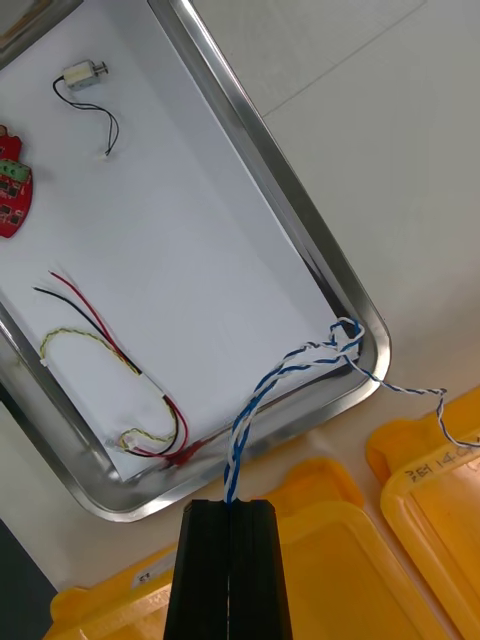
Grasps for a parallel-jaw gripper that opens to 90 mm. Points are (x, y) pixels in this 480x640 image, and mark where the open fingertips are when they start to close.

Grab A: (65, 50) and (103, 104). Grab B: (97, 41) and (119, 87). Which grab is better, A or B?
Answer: A

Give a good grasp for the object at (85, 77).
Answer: [[77, 52], [96, 100]]

